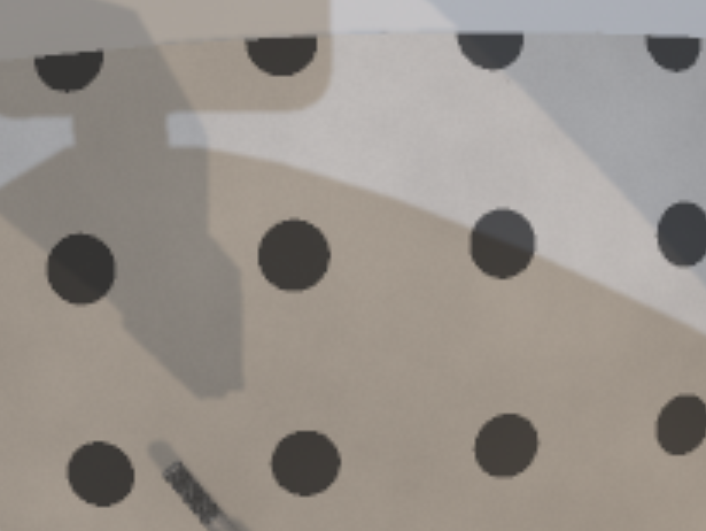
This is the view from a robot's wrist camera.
**Question:** How far off is the surface at (556, 149) from whoever took this picture?
1. 33.8 cm
2. 17.1 cm
3. 8.6 cm
**Answer:** 2

**Question:** What is the distance between the camera and the bolt at pixel (215, 522)?
1. 16.1 cm
2. 8.8 cm
**Answer:** 1

**Question:** Give the 3D distance separating the surface at (693, 181) and the bolt at pixel (215, 522).
1. 18.2 cm
2. 12.5 cm
3. 5.9 cm
4. 8.6 cm
**Answer:** 2

**Question:** i need the depth for the surface at (693, 181)
1. 17.5 cm
2. 10.1 cm
3. 5.9 cm
**Answer:** 1

**Question:** Depth estimate for the surface at (229, 336), please.
1. 16.5 cm
2. 7.9 cm
**Answer:** 1

**Question:** Next, the distance between the surface at (693, 477) and the surface at (229, 336).
1. 11.1 cm
2. 3.4 cm
3. 6.2 cm
**Answer:** 1

**Question:** Work out how far the surface at (693, 477) is from the camera's viewpoint.
1. 36.3 cm
2. 18.0 cm
3. 9.0 cm
4. 4.4 cm
**Answer:** 2

